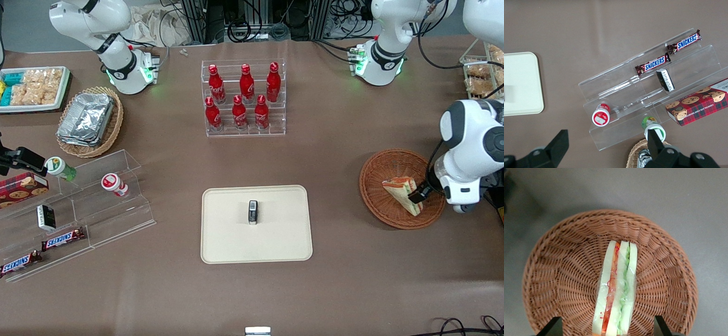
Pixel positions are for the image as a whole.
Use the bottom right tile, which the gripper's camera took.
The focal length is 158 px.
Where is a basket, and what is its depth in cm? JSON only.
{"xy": [556, 269], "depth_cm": 29.3}
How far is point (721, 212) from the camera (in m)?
0.28
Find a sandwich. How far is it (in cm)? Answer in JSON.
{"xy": [616, 285], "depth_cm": 21.8}
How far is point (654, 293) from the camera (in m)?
0.29
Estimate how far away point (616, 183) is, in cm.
27.6
